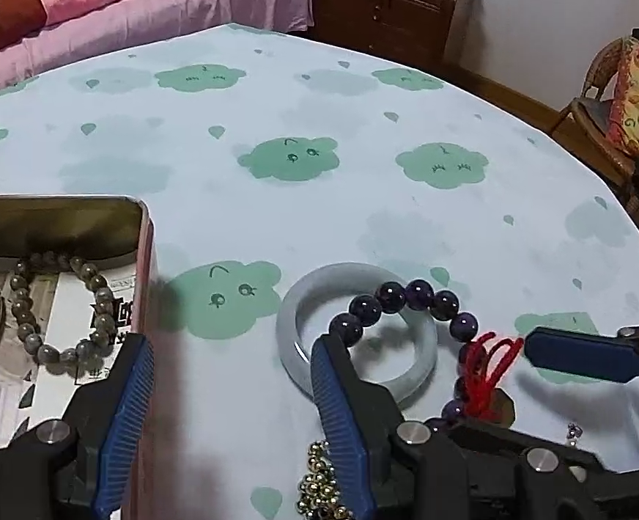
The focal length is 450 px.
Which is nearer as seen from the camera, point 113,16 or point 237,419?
point 237,419

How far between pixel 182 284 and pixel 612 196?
320 millimetres

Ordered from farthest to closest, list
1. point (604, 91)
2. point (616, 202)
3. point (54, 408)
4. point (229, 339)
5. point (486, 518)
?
point (604, 91), point (616, 202), point (229, 339), point (54, 408), point (486, 518)

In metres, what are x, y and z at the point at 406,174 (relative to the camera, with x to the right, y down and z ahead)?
(0.057, -0.053, 0.284)

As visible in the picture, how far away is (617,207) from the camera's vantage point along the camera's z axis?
291 mm

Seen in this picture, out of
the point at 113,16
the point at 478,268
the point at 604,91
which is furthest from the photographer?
the point at 604,91

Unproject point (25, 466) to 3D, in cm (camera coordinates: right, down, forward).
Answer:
(-4.8, 3.7, 5.9)

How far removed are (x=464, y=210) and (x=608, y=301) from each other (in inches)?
4.32

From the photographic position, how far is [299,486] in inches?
5.87

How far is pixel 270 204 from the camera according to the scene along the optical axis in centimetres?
24.8

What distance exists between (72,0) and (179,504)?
99.3cm

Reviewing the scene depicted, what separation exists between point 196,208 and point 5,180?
0.12 m

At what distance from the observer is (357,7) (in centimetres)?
137.3

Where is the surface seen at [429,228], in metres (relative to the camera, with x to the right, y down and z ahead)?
(0.064, -0.017, 0.255)

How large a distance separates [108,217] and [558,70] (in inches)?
72.80

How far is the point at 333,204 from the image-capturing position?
25.5cm

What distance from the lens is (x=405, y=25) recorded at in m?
1.34

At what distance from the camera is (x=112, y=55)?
0.33 m

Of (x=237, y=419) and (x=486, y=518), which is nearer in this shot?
(x=486, y=518)

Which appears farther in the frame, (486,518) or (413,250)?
(413,250)

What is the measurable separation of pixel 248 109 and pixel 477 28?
1646 millimetres

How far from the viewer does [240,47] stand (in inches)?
14.33

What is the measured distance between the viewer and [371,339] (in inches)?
7.96
